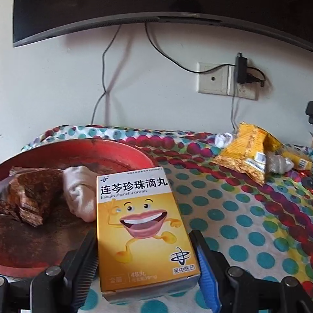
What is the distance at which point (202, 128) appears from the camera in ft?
1.880

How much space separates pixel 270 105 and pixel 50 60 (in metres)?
0.685

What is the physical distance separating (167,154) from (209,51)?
314 millimetres

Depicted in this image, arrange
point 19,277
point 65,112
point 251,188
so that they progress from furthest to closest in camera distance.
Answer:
point 65,112 > point 251,188 > point 19,277

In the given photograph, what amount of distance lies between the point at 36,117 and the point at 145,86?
15.50 inches

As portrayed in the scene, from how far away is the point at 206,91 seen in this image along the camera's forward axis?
1.706 ft

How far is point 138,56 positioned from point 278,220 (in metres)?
0.503

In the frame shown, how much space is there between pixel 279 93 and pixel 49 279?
65.1 cm

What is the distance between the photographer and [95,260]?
0.088 metres

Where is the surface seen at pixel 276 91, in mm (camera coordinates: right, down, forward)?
(360, -203, 496)

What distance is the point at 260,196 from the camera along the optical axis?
0.295 m

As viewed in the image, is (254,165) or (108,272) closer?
(108,272)

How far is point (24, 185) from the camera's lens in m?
0.204

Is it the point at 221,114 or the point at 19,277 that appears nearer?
the point at 19,277

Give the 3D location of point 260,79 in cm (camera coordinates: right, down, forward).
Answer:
(29.7, -22.8, 48.4)

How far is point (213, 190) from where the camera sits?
0.312 m

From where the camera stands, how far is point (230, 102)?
53.1cm

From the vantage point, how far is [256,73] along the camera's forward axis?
48.1 centimetres

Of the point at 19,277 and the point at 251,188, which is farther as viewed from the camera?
the point at 251,188

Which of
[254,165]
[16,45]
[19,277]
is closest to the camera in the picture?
[19,277]

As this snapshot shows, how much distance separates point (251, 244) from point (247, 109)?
0.436 meters

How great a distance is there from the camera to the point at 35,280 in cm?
5.6

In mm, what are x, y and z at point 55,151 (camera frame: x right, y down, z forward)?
(-219, -15, 394)
